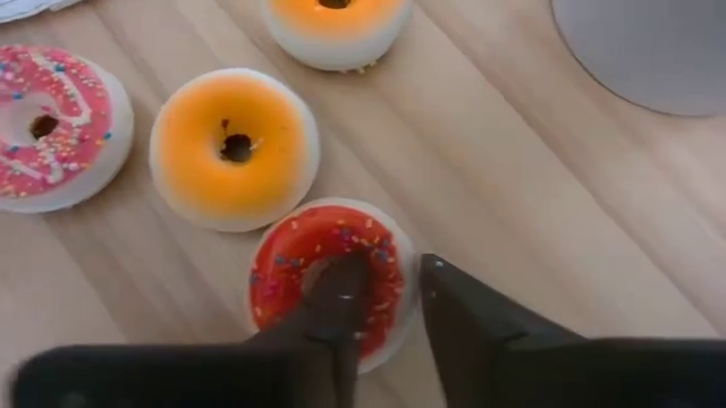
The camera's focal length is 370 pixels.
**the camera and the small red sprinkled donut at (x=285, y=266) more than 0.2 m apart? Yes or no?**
No.

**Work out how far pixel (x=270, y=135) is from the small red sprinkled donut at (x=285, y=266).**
0.037 m.

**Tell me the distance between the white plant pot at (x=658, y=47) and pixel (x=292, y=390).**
0.148 m.

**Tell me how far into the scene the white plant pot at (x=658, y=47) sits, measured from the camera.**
0.118 m.

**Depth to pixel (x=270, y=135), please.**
0.104 m.

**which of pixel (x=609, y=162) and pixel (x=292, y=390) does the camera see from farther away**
Pixel (x=609, y=162).

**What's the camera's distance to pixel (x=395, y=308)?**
0.097 m.

